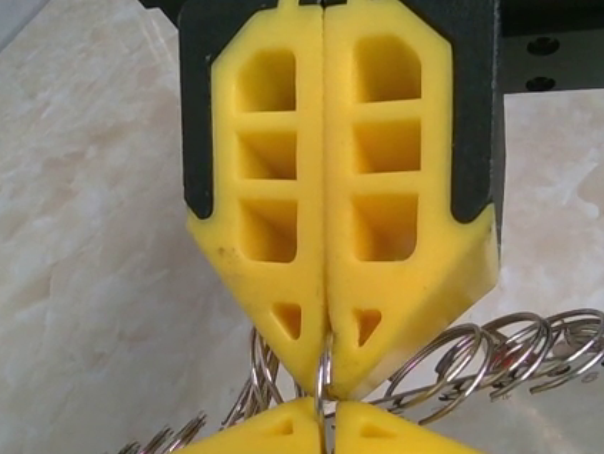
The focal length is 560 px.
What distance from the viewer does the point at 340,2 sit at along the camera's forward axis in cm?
8.8

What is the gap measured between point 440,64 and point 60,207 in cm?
44.7

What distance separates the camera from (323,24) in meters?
0.088

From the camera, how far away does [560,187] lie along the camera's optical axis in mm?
374

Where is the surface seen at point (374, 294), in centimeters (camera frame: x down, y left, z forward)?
(1.0, -1.1, 8.6)

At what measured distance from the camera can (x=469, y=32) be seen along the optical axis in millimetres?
80

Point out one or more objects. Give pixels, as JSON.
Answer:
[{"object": "keyring", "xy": [529, 356]}]

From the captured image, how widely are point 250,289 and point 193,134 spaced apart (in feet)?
0.093

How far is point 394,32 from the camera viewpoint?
84 millimetres

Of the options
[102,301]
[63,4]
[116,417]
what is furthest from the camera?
[63,4]

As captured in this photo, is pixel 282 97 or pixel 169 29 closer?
pixel 282 97

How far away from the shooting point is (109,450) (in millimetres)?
332

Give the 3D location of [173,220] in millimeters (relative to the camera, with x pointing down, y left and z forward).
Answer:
(-5, 98, 434)

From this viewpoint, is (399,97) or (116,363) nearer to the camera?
(399,97)

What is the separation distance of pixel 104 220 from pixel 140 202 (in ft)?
0.102

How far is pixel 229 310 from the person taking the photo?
373 millimetres

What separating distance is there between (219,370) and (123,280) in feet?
0.359

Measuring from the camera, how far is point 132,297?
397 mm
